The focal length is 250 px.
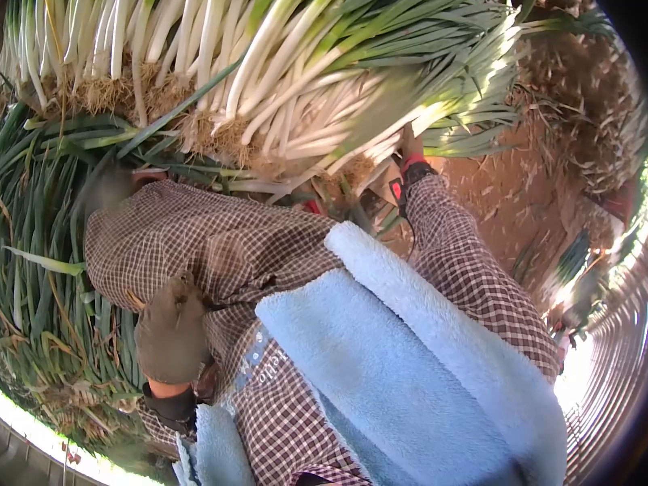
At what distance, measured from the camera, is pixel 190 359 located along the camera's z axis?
0.696 feet

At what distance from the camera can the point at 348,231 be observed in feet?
0.540

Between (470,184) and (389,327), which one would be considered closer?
(389,327)

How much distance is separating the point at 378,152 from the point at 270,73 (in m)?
0.331

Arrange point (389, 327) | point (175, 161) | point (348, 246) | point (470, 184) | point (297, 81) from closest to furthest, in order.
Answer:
1. point (389, 327)
2. point (348, 246)
3. point (297, 81)
4. point (175, 161)
5. point (470, 184)

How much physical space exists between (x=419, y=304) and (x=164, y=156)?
685 mm

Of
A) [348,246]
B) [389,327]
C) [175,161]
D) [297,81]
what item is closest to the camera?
[389,327]

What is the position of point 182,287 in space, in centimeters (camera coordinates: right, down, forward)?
(-14.8, 4.9, 22.9)

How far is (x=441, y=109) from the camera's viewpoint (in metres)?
0.535

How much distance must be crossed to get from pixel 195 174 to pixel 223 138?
297mm

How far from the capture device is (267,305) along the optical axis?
166mm

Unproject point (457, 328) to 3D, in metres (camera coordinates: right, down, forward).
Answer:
(0.064, 0.040, 0.100)

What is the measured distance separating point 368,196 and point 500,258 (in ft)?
3.313

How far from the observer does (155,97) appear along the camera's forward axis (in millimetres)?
311

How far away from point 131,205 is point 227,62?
0.325 m

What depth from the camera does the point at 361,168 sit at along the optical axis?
1.861ft

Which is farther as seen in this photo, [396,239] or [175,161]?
[396,239]

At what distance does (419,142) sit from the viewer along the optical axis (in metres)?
0.540

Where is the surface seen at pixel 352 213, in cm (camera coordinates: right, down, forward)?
(9.0, -9.3, 78.5)

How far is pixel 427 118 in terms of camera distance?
53.4 centimetres

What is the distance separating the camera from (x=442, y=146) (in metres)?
0.713

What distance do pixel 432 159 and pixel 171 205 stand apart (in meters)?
0.787

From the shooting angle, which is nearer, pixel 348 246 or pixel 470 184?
pixel 348 246
